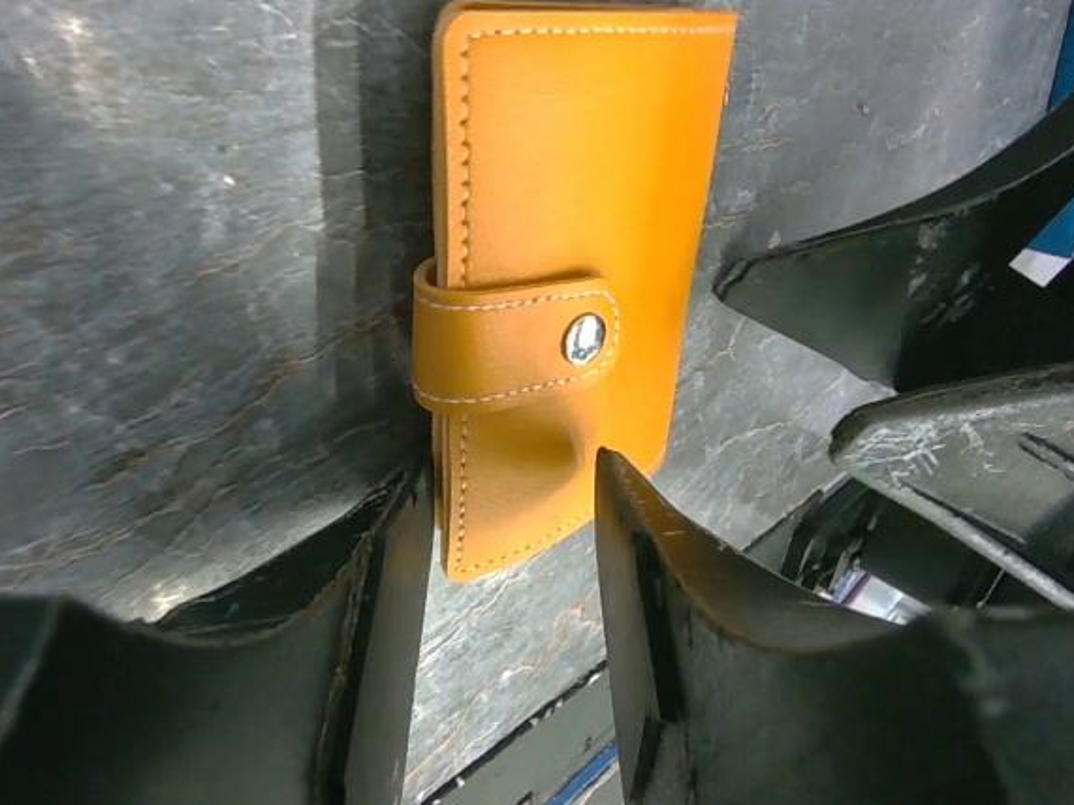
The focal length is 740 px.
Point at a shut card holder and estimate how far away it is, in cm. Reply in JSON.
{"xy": [567, 264], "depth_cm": 12.9}
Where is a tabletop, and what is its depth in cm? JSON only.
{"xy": [134, 207], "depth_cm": 9.3}
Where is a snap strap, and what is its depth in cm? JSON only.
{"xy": [520, 330], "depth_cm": 12.3}
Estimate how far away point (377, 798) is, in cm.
9.0
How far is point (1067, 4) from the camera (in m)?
0.349
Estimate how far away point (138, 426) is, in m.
0.105
